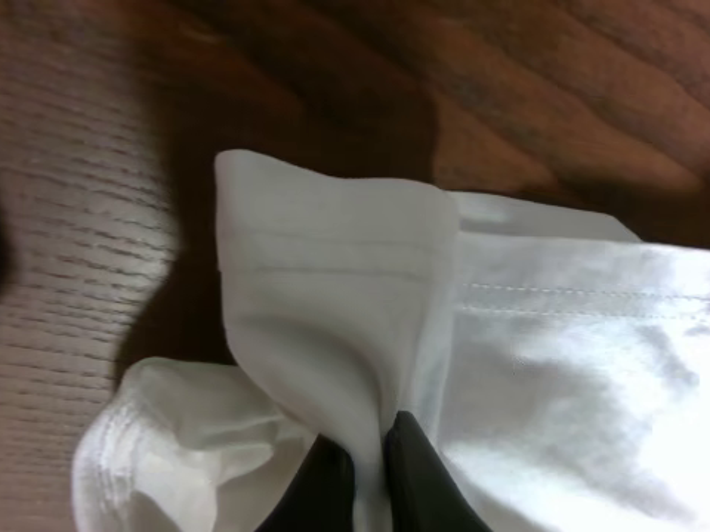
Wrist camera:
Looking through the camera, the spot at (443, 472) is about 7 cm away.
From the spot at (330, 488) to the spot at (440, 311) it is 6 cm.
Checking the spot at (392, 30) against the spot at (675, 167), the one with less depth is the spot at (392, 30).
From the viewpoint of this photo, the spot at (401, 172) is 12 cm away.
The distance from the camera to the spot at (583, 507) is 14 cm.
The camera is separated from the spot at (440, 311) by 12 cm.
The distance from the camera to the spot at (330, 488) is 6 cm.
The distance of the spot at (443, 472) from the spot at (675, 167) is about 12 cm.
